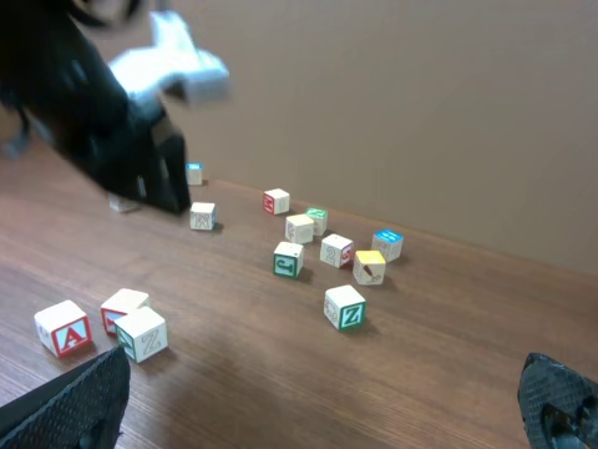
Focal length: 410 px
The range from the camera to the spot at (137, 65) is 30cm.
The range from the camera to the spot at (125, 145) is 27cm.
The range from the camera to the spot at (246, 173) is 77cm.
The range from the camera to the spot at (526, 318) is 43cm.
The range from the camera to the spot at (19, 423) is 7cm.
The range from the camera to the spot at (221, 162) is 78cm.
